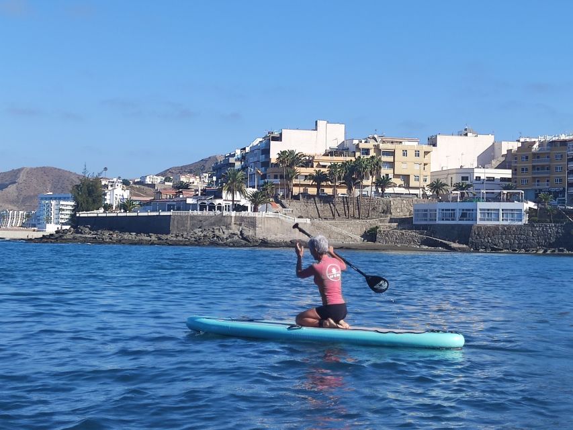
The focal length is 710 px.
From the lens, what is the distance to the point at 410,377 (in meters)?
11.3

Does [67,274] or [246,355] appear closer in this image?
[246,355]

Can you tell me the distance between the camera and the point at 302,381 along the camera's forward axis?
10.9m

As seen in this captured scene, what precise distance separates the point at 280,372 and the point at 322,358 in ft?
4.05

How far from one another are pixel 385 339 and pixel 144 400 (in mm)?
5238

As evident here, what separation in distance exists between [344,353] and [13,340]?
21.5 ft

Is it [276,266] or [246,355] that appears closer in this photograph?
[246,355]

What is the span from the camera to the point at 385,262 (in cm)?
5309

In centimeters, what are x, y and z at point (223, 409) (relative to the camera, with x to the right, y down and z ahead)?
(-83, 255, 929)

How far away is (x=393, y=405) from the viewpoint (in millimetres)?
9609

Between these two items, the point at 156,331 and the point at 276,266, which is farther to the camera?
the point at 276,266

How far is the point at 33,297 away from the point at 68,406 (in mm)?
13861

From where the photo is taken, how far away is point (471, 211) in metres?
79.3

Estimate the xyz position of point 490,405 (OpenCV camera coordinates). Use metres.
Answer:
(2.80, 2.61, 9.70)

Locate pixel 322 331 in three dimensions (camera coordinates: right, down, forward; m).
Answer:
(0.67, 2.18, 13.25)

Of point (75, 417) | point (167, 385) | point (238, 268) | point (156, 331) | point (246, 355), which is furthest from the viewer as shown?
point (238, 268)

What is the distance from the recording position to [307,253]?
67750 millimetres

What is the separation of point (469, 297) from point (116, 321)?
1358cm

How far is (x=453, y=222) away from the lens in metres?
79.9

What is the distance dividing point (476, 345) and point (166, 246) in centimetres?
6450

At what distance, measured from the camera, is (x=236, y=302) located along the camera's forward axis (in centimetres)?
2178

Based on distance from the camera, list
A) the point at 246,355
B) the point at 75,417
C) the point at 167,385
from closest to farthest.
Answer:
the point at 75,417 < the point at 167,385 < the point at 246,355

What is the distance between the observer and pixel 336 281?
1285cm
